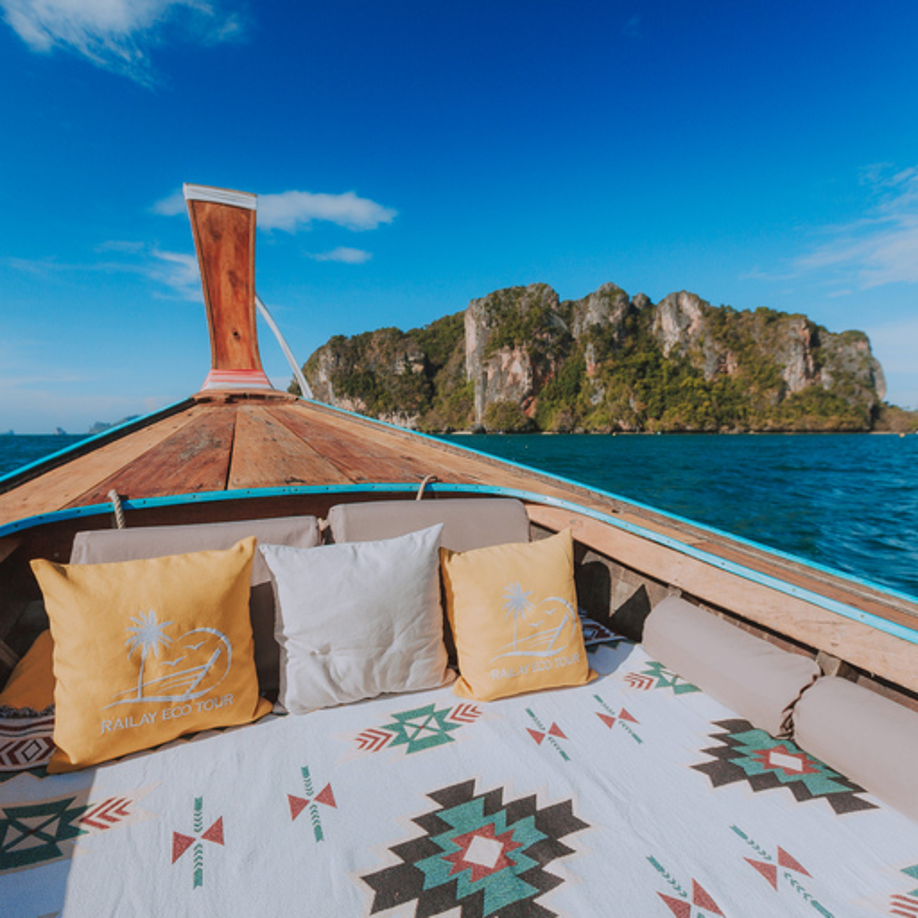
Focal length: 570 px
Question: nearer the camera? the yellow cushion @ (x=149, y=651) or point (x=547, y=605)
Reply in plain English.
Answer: Of the yellow cushion @ (x=149, y=651) and point (x=547, y=605), the shallower in depth is the yellow cushion @ (x=149, y=651).

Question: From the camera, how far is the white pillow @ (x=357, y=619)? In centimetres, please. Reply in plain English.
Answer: The white pillow @ (x=357, y=619) sits 133.1 cm from the camera.

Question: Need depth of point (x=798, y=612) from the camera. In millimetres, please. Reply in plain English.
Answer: In camera coordinates, point (x=798, y=612) has a depth of 1261 mm.

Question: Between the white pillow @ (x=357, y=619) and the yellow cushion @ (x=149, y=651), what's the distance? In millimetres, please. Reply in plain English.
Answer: The yellow cushion @ (x=149, y=651) lies at a distance from the white pillow @ (x=357, y=619) of about 443 mm.

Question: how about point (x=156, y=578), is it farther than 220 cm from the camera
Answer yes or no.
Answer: no

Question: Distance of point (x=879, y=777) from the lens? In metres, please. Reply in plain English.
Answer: Along the camera's viewing axis, point (x=879, y=777) is 1.086 m out.

